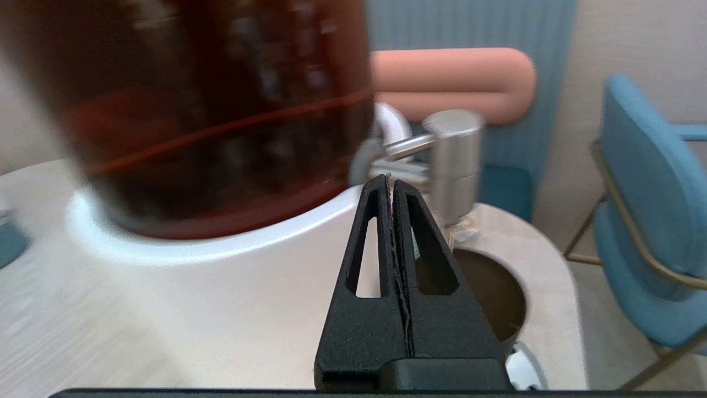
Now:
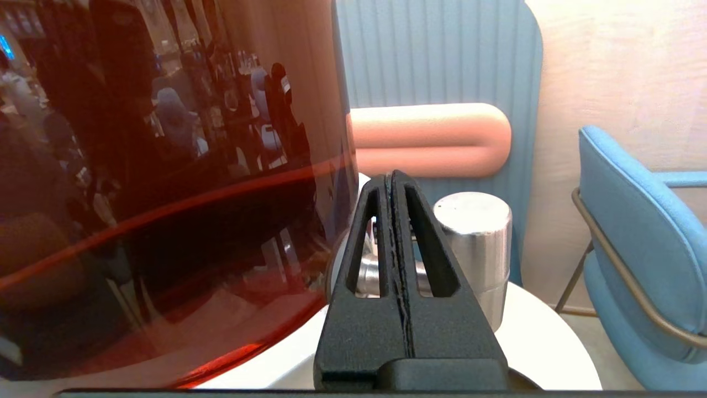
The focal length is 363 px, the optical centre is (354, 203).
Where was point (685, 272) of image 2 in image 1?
[681, 218]
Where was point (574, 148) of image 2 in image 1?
[599, 98]
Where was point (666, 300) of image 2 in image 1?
[661, 244]
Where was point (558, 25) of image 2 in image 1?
out of view
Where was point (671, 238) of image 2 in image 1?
[674, 186]
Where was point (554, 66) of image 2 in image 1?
[589, 9]
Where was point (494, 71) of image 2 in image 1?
[524, 13]
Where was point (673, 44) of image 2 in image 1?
out of view
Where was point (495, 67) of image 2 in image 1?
[526, 10]
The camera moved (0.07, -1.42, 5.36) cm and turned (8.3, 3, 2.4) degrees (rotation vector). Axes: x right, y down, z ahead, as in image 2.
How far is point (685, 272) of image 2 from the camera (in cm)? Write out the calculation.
Match in image 1: (681, 218)
Lens distortion: small
With the camera's turn undone = (681, 218) rotated by (-8.3, -3, -2.4) degrees = (654, 256)
Shift in x = 654 - 685 = -31 px
Pixels from centre = 654 - 354 = 300 px
Depth = (focal length * move right - pixels from centre * move ahead) / shift = (363 * 0.07 - 300 * 5.36) / (-31) = (25.41 - 1608) / (-31) = -1582.59 / (-31) = 51.1 cm
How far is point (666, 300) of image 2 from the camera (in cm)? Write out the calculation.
Match in image 1: (661, 244)
Lens distortion: small
With the camera's turn undone = (661, 244) rotated by (-8.3, -3, -2.4) degrees = (639, 283)
Shift in x = 639 - 666 = -27 px
Pixels from centre = 639 - 354 = 285 px
Depth = (focal length * move right - pixels from centre * move ahead) / shift = (363 * 0.07 - 285 * 5.36) / (-27) = (25.41 - 1527.6) / (-27) = -1502.19 / (-27) = 55.6 cm
